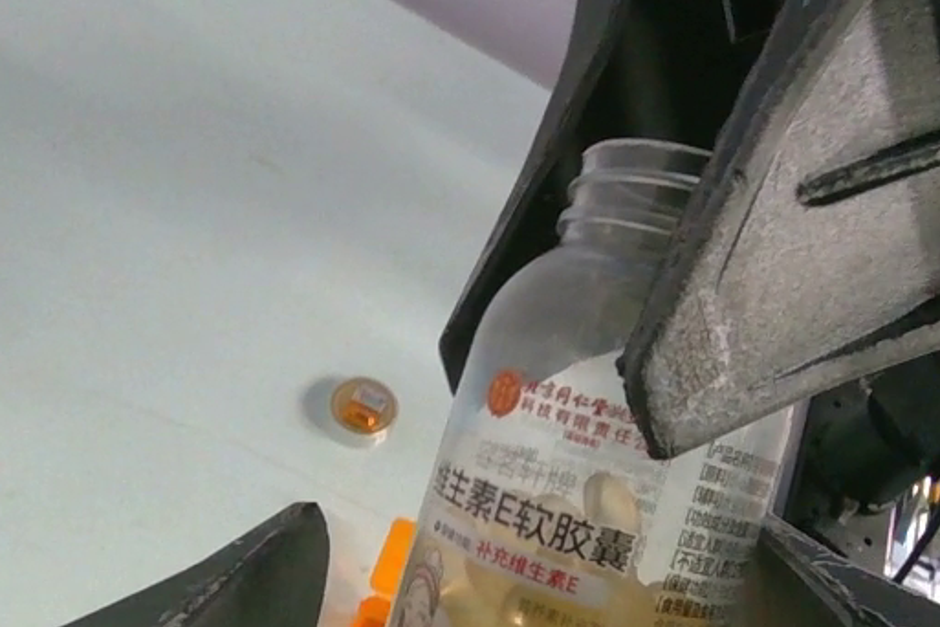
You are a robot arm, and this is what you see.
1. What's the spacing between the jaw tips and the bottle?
5 centimeters.
